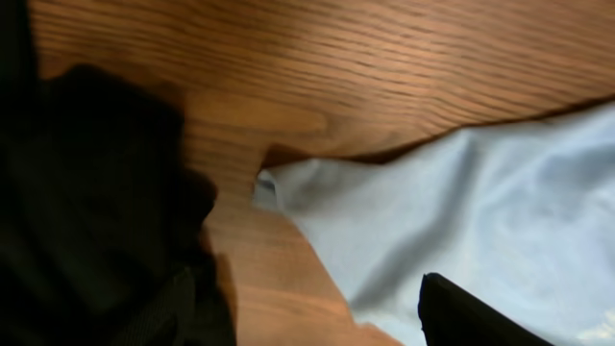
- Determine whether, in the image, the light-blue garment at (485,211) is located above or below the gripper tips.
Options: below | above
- above
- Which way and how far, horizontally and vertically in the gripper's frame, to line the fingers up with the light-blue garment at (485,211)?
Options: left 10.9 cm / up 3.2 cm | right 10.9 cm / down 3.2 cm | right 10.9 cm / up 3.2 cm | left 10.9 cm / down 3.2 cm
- right 10.9 cm / down 3.2 cm
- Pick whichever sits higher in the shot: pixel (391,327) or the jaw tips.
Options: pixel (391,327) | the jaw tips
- the jaw tips
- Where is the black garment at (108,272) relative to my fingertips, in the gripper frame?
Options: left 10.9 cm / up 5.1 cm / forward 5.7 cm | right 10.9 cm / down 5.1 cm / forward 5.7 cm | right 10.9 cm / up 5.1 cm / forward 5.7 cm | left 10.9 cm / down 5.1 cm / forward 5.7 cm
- left 10.9 cm / down 5.1 cm / forward 5.7 cm
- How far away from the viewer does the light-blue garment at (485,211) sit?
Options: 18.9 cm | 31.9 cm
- 18.9 cm
